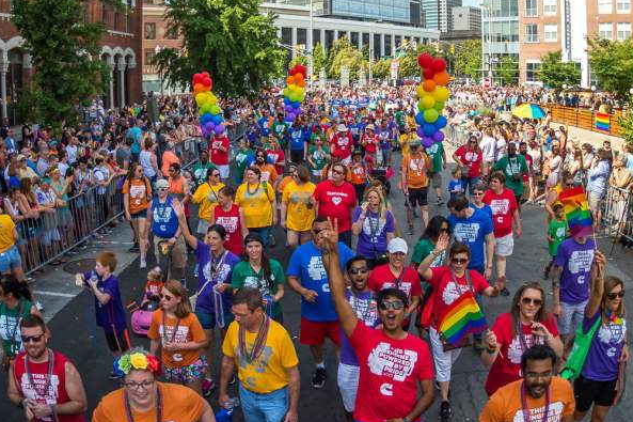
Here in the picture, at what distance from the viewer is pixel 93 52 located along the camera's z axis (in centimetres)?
1927

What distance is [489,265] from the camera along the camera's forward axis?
7.87 m

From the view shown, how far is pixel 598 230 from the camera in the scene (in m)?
13.4

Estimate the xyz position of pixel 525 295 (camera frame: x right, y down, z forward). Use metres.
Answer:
(1.69, 0.68, 4.90)

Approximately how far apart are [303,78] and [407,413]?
22.3 m

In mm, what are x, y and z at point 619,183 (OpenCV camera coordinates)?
(6482, -594, 12801)

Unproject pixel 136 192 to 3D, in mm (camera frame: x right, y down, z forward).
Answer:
(-3158, -327, 11036)

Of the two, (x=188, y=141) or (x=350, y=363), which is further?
(x=188, y=141)

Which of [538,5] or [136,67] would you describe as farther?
[538,5]

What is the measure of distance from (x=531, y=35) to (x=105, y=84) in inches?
2490

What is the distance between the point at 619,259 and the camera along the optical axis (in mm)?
11628

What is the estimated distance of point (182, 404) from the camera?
3.97 m

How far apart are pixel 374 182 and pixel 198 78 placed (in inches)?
503

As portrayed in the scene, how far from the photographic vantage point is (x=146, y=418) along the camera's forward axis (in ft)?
12.8

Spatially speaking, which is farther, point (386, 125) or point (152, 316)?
point (386, 125)

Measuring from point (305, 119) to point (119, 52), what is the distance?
696 inches

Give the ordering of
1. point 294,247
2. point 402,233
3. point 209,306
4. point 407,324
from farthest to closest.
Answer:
point 402,233, point 294,247, point 209,306, point 407,324

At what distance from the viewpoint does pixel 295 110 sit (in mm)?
26109

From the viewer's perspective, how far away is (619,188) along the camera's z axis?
12.7m

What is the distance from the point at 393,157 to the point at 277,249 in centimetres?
1418

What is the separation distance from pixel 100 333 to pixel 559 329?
6076mm

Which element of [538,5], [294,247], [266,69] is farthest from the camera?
[538,5]

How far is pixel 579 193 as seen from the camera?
27.1 feet
